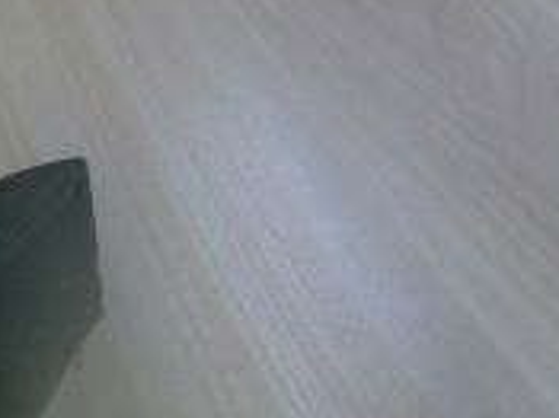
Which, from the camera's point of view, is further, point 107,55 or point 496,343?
point 107,55

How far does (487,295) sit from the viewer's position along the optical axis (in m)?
0.179

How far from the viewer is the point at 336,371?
0.174 m

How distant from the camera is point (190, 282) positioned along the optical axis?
7.54 inches

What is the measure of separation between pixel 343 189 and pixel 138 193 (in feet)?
0.195

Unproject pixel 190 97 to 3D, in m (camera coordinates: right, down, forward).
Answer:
(-0.028, -0.036, 0.225)

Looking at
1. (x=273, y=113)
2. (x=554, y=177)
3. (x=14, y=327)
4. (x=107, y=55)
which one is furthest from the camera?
(x=107, y=55)

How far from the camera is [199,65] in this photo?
23.1 cm

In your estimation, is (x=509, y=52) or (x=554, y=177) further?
(x=509, y=52)

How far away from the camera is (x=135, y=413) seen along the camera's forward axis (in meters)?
0.175

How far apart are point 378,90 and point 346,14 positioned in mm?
37

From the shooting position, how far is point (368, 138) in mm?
208

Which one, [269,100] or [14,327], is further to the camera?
[269,100]

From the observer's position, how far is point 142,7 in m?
0.249

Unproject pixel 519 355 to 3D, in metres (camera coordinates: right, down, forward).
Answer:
(0.059, 0.036, 0.170)

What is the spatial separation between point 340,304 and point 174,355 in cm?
4.3

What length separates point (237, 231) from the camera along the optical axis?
0.198 metres

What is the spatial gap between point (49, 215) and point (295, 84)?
0.147 metres

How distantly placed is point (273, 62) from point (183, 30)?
3.6cm

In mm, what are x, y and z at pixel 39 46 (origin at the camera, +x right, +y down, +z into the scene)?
(-82, -57, 244)

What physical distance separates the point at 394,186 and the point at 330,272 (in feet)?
0.105

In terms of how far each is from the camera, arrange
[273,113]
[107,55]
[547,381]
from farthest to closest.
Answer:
[107,55]
[273,113]
[547,381]

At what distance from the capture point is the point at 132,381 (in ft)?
0.590
